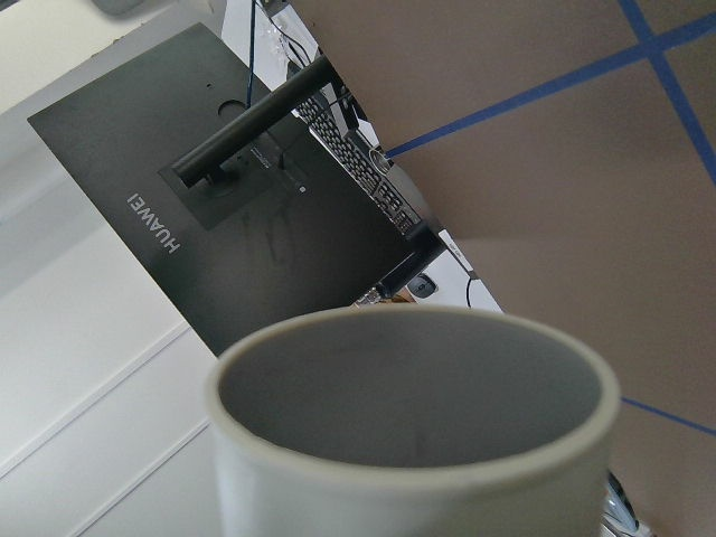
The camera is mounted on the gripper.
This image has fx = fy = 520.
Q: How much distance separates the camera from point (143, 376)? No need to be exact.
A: 240 cm
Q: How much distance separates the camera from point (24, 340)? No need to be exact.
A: 225 cm
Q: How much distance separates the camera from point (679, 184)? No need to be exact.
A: 36 cm
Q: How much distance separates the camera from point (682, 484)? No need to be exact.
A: 67 cm
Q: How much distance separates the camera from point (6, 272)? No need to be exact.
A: 222 cm
